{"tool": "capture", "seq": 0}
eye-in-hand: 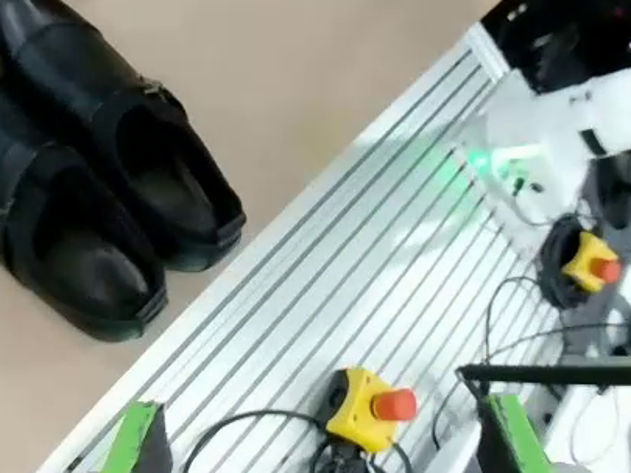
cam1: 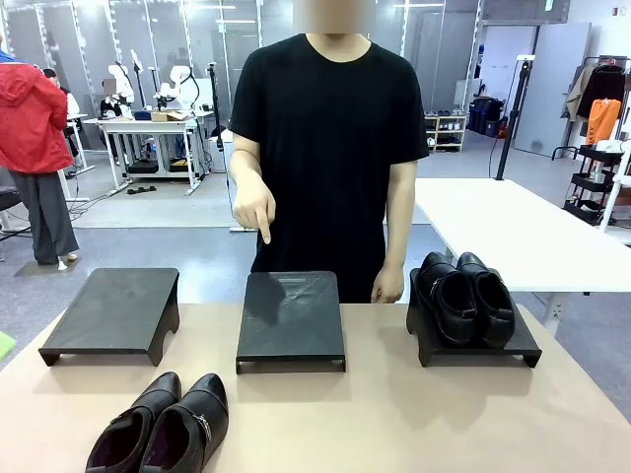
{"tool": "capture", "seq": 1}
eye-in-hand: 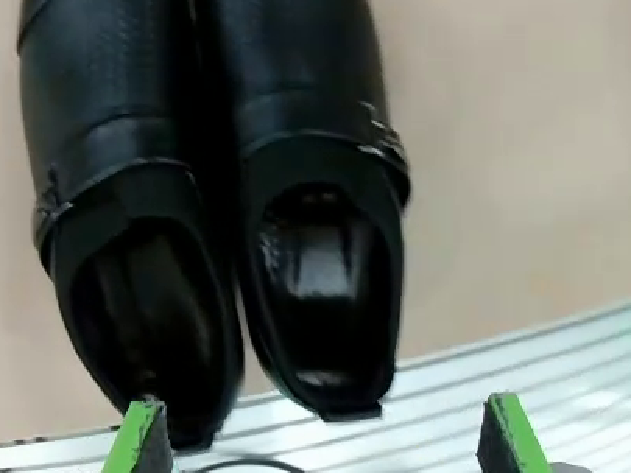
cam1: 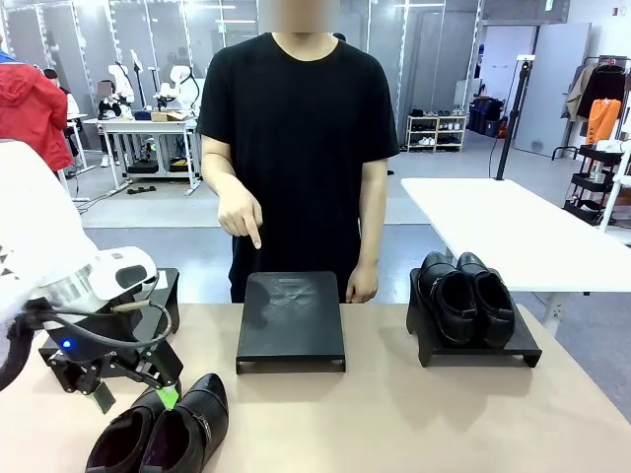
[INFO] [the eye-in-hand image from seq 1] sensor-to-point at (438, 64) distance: 11.7 in
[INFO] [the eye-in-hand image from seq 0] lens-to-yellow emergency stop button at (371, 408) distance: 23.7 in
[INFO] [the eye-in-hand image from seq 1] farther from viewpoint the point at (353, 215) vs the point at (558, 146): the point at (558, 146)
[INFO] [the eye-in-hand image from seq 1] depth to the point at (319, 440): 19.6 in
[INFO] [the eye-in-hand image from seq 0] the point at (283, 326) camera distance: 25.1 in
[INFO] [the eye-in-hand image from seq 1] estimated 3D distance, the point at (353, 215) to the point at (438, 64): 5.1 in
